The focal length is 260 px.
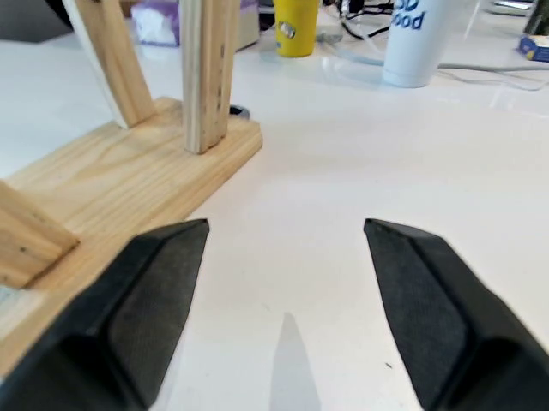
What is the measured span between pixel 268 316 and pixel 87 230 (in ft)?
0.412

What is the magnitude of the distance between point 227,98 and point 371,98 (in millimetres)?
217

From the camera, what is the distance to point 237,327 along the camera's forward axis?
5.71 inches

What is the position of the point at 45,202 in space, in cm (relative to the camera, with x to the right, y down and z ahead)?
(-16.2, -1.1, 18.1)

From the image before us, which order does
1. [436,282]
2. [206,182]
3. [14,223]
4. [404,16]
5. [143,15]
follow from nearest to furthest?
[436,282]
[14,223]
[206,182]
[404,16]
[143,15]

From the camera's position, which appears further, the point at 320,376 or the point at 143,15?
the point at 143,15

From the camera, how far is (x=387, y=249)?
84 millimetres

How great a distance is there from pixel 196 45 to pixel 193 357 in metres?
0.182

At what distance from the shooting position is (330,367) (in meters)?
0.131

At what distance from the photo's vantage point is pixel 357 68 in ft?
1.369

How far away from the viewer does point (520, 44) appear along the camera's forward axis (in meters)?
0.456

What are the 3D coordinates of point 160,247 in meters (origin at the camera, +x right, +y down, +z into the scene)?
(-0.031, 0.008, 0.069)

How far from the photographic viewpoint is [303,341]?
0.139 meters

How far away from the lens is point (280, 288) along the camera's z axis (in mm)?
160

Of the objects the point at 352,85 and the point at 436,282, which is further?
the point at 352,85

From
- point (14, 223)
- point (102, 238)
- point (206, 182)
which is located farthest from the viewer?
point (206, 182)

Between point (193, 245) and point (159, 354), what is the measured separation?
0.109ft

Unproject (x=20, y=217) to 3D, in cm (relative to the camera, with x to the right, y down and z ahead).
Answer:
(-12.5, -0.1, 12.5)

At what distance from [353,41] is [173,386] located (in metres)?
0.606

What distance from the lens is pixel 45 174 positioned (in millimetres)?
204

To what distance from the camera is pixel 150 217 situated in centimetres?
17.3

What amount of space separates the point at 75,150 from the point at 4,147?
0.449 feet

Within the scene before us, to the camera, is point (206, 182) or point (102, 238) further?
point (206, 182)
